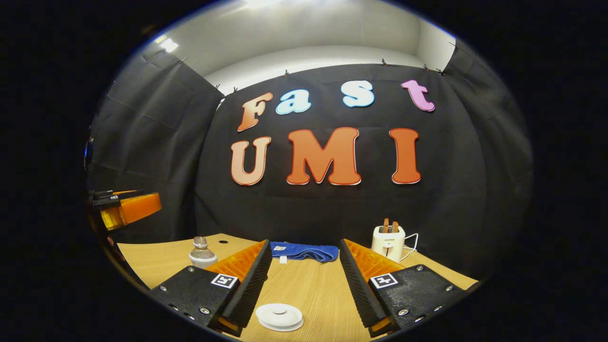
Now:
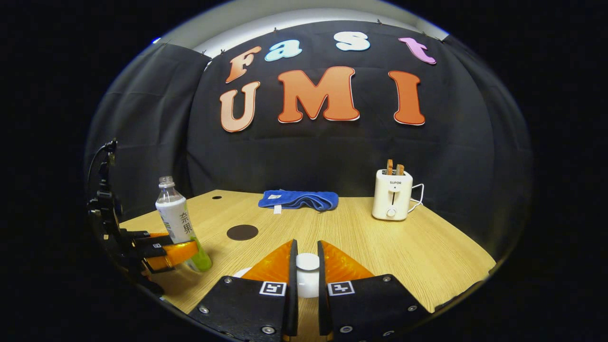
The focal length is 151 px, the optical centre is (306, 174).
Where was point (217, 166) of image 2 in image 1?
[225, 212]
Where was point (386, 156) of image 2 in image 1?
[384, 213]
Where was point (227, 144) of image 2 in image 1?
[236, 195]
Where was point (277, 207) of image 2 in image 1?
[283, 257]
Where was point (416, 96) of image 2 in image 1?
[413, 153]
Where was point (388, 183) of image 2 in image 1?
[383, 241]
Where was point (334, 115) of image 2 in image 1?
[338, 179]
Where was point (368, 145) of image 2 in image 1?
[368, 205]
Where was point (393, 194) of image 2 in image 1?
[387, 248]
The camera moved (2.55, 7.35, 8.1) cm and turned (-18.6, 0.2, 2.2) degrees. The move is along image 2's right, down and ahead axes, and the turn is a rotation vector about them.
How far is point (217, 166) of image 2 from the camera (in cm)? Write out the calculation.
Same point in image 1: (225, 212)
Lens distortion: too large to triangulate
Estimated depth ~ 81.5 cm
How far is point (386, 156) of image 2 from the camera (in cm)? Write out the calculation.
Same point in image 1: (384, 213)
Lens distortion: too large to triangulate
Estimated depth ~ 57.6 cm
